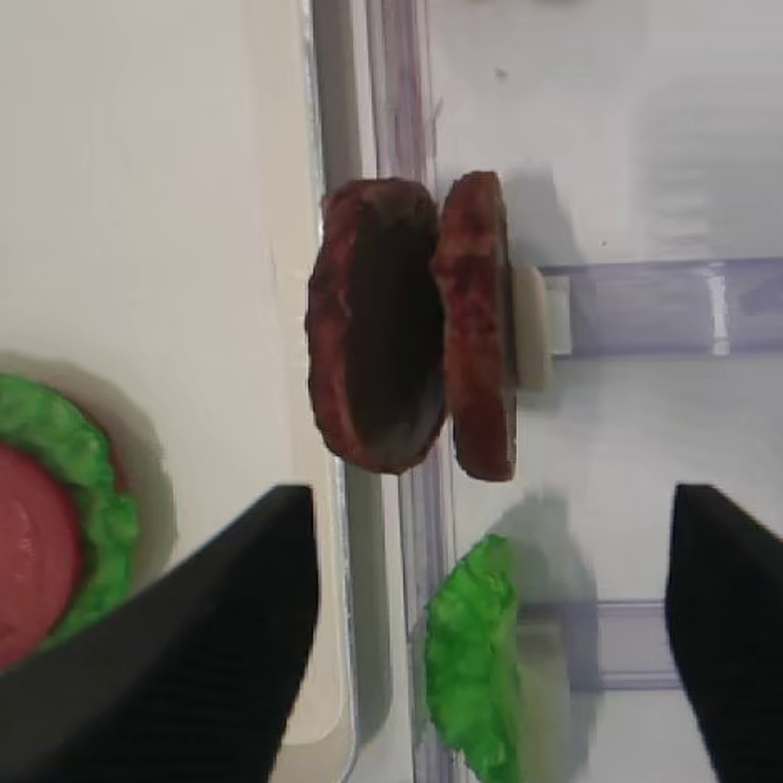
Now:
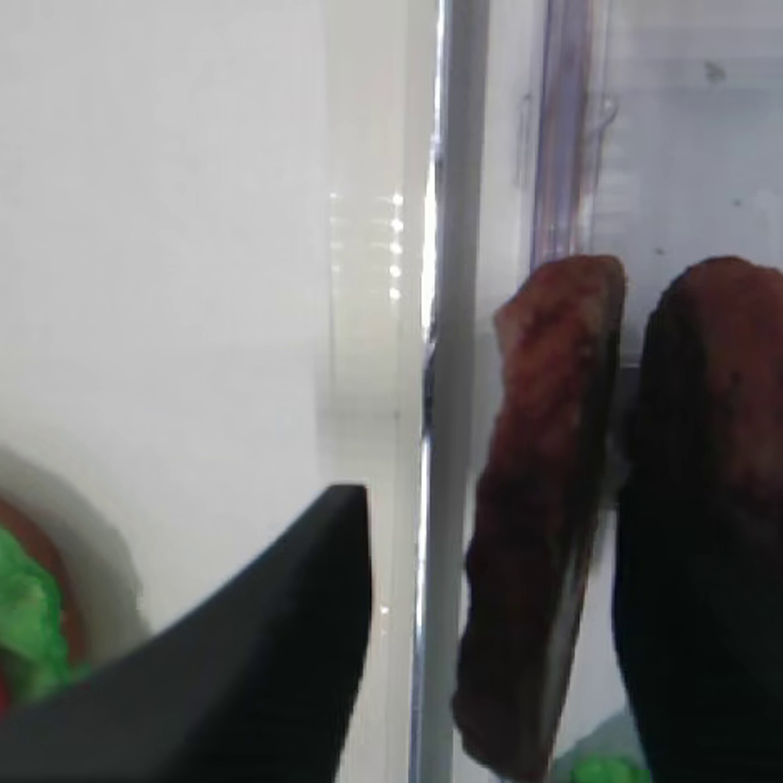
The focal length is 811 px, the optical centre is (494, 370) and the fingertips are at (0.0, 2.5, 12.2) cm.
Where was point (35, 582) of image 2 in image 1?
[91, 436]
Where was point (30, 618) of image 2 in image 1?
[89, 460]
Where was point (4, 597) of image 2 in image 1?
[72, 449]
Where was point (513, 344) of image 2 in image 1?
[326, 209]
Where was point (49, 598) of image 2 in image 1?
[100, 445]
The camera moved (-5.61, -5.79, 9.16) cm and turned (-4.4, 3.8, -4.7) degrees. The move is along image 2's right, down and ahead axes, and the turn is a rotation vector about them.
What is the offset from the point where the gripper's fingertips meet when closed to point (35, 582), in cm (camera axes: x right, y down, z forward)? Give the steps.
Match in image 1: (91, 436)
Lens distortion: small
Without the rotation = (91, 436) rotated by (4.4, -3.8, 4.7) degrees = (21, 338)
Parallax in y = 338 − 582 = -244 px
Pixels from centre = 338 − 370 = -32 px
Depth = (focal length × move down − pixels from centre × move ahead) ÷ parallax = (811 × (-5.79) − (-32) × 9.16) ÷ (-244) = (-4695.69 − (-293.12)) ÷ (-244) = -4402.57 ÷ (-244) = 18.0 cm
Right of the camera = (x − centre x) × depth ÷ focal length = (35 − 494) × 18.0 ÷ 811 = -10.2 cm
Down from the camera = (y − centre y) × depth ÷ focal length = (582 − 370) × 18.0 ÷ 811 = 4.7 cm
From the fingertips = (right, down, depth) − fingertips = (-10.2, 4.7, 18.0) − (0.0, 2.5, 12.2) = (-10.2, 2.2, 5.8) cm
Between the fingers? no
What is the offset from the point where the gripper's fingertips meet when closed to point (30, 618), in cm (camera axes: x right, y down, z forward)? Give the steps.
Match in image 1: (89, 460)
Lens distortion: small
Without the rotation = (89, 460) rotated by (4.4, -3.8, 4.7) degrees = (18, 363)
Parallax in y = 363 − 618 = -255 px
Pixels from centre = 363 − 370 = -7 px
Depth = (focal length × move down − pixels from centre × move ahead) ÷ parallax = (811 × (-5.79) − (-7) × 9.16) ÷ (-255) = (-4695.69 − (-64.12)) ÷ (-255) = -4631.57 ÷ (-255) = 18.2 cm
Right of the camera = (x − centre x) × depth ÷ focal length = (30 − 494) × 18.2 ÷ 811 = -10.4 cm
Down from the camera = (y − centre y) × depth ÷ focal length = (618 − 370) × 18.2 ÷ 811 = 5.6 cm
From the fingertips = (right, down, depth) − fingertips = (-10.4, 5.6, 18.2) − (0.0, 2.5, 12.2) = (-10.4, 3.1, 6.0) cm
Between the fingers? no
